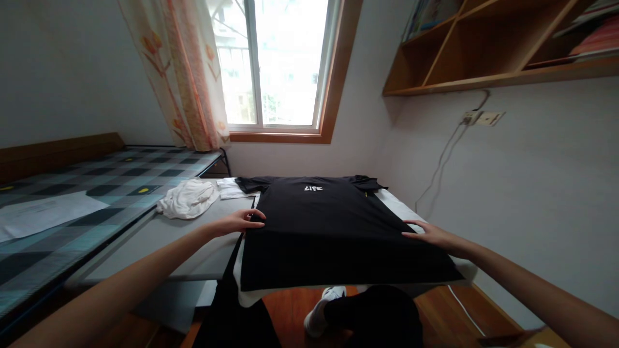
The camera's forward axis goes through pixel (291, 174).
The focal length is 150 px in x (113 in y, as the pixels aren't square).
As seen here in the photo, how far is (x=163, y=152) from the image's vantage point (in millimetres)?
1208

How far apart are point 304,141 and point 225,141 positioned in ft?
2.221

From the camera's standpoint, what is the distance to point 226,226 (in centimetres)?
33.4

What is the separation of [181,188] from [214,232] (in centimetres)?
35.6

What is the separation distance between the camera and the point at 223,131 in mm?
1262

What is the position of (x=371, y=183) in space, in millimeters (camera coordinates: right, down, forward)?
(350, 51, 672)

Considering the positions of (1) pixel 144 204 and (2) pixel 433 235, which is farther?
(1) pixel 144 204

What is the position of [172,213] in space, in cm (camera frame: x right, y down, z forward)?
(-35.9, 15.6, 46.3)

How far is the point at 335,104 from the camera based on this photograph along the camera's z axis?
1.157 metres

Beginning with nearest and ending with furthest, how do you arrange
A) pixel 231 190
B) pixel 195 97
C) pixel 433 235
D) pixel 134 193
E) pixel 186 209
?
pixel 433 235 → pixel 186 209 → pixel 231 190 → pixel 134 193 → pixel 195 97

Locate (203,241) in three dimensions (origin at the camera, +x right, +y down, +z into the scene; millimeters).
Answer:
(-180, 181, 313)

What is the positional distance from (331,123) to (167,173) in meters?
1.245

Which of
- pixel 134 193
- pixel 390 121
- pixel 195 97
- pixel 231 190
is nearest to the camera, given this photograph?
pixel 231 190

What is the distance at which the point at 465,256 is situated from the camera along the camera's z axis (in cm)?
30.1

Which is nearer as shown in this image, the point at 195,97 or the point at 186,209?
the point at 186,209

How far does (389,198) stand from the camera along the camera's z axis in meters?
0.570

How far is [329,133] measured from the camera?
1.286 m

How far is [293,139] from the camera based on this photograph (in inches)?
52.53

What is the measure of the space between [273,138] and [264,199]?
0.941 m

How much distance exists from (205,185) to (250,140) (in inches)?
33.16

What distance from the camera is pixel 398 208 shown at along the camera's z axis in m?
0.520

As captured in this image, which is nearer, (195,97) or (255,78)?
(195,97)

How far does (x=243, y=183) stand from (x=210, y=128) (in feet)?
2.691
